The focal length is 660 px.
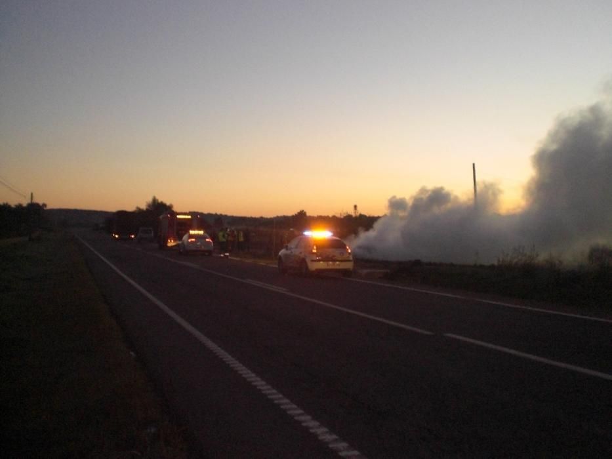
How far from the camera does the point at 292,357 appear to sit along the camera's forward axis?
954 centimetres

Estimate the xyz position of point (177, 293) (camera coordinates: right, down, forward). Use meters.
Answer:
(-3.66, 1.82, 18.92)

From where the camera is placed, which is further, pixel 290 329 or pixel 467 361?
pixel 290 329

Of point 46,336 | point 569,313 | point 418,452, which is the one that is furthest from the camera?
point 569,313

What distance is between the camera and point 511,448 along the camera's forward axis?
5602 millimetres

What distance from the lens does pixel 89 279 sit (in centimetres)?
2316

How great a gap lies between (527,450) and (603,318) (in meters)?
8.77

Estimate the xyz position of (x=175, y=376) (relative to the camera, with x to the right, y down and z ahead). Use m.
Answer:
(-1.67, 1.88, 8.48)

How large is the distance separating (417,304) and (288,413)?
9.37 meters

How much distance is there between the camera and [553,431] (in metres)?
6.01

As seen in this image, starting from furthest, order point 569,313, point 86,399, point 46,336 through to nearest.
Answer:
point 569,313 → point 46,336 → point 86,399

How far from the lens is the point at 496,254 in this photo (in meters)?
39.7

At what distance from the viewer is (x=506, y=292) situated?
60.4ft

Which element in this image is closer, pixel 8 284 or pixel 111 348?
pixel 111 348

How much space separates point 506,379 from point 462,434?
7.59 ft

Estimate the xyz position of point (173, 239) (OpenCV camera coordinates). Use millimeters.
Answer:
(-10114, 776, 50688)

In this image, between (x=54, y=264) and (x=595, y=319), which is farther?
(x=54, y=264)

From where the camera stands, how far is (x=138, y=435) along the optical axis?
5.96 metres

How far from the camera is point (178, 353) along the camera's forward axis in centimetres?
1006

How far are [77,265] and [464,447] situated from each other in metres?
28.2

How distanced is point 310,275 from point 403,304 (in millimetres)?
9523

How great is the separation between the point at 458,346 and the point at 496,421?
3919 millimetres

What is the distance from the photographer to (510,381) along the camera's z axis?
7934mm
